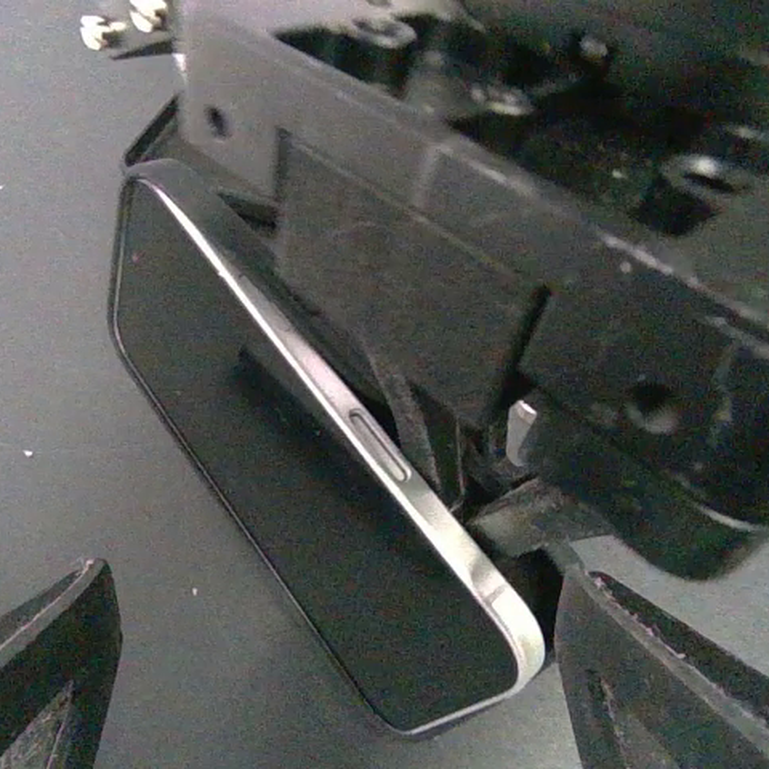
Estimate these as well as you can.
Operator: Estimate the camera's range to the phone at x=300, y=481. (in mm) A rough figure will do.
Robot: around 146 mm
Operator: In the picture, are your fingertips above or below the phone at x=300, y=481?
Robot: below
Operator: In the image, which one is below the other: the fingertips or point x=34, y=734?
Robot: point x=34, y=734
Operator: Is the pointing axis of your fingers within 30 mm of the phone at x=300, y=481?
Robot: yes
